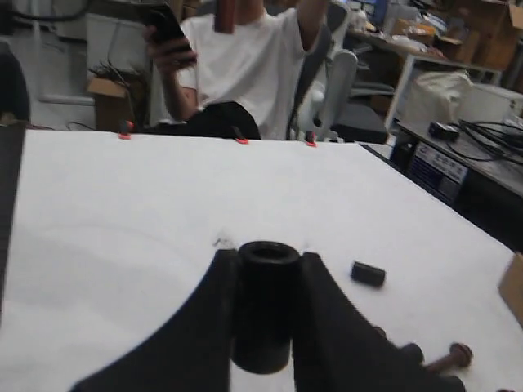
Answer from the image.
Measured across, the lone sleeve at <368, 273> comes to 0.021 m.
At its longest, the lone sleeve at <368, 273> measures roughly 0.037 m.
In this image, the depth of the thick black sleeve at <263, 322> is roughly 0.105 m.
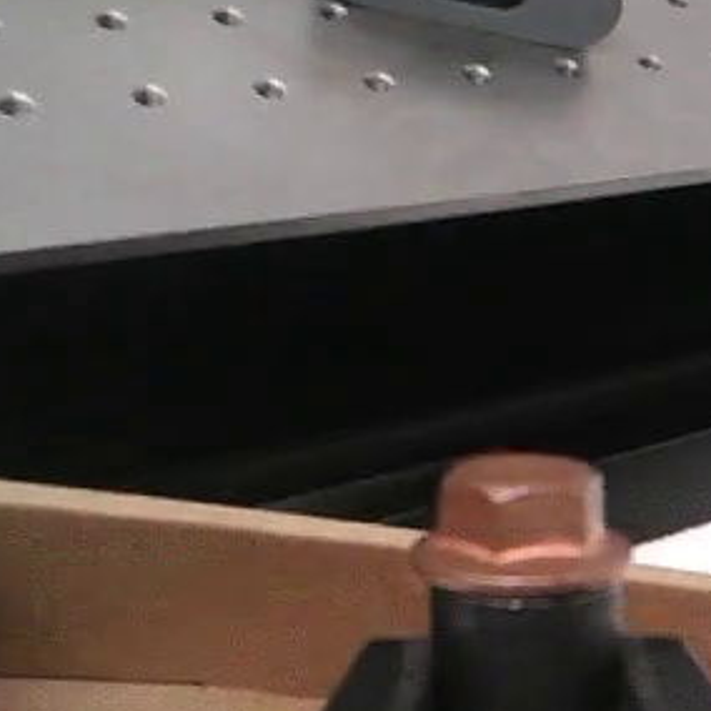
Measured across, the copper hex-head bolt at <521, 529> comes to 0.015 m.
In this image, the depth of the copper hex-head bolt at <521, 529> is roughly 0.105 m.
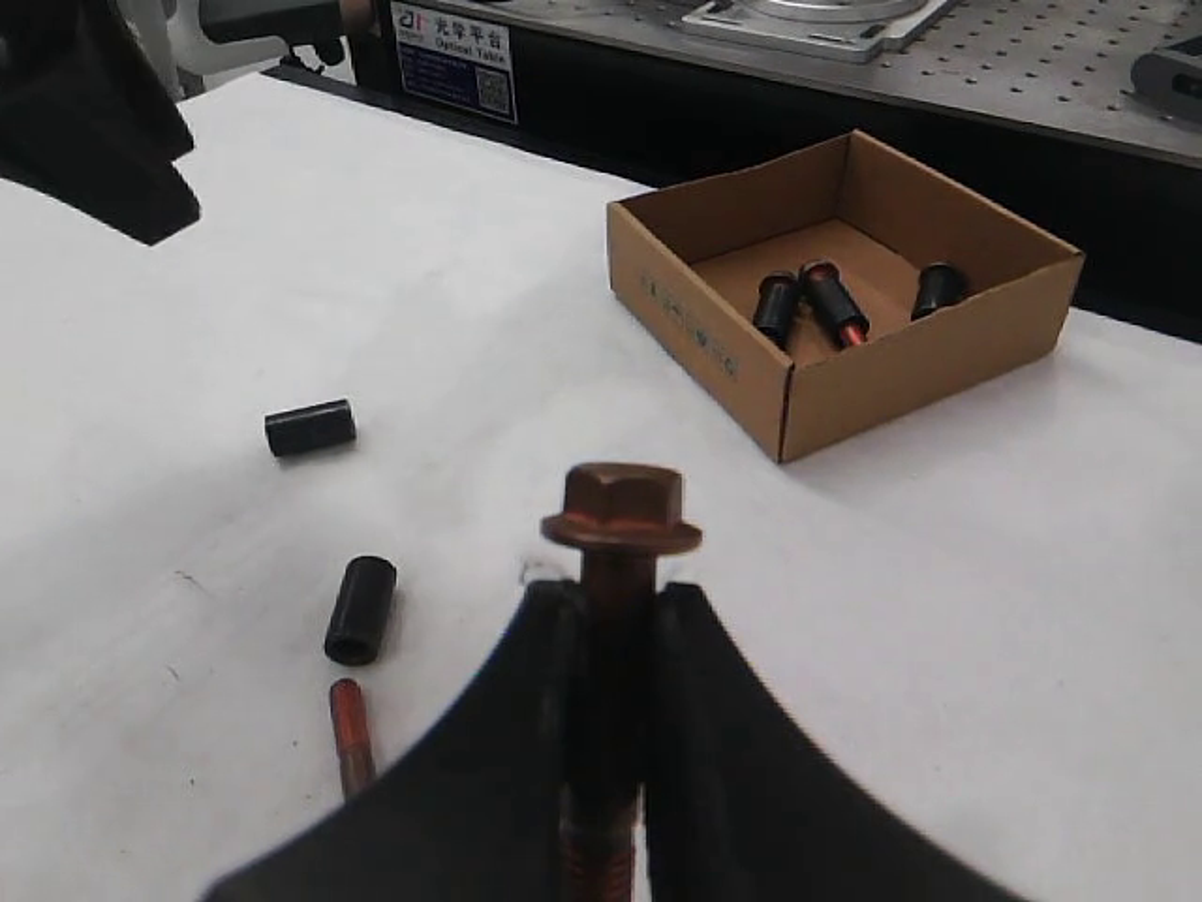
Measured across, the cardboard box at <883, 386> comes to 0.168 m.
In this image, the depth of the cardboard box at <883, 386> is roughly 0.362 m.
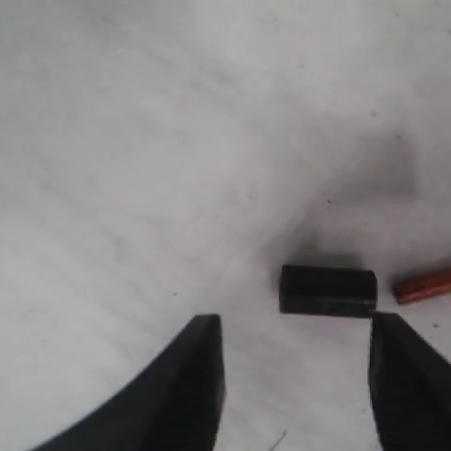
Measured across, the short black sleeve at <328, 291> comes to 0.017 m.
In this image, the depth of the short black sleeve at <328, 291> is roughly 0.174 m.
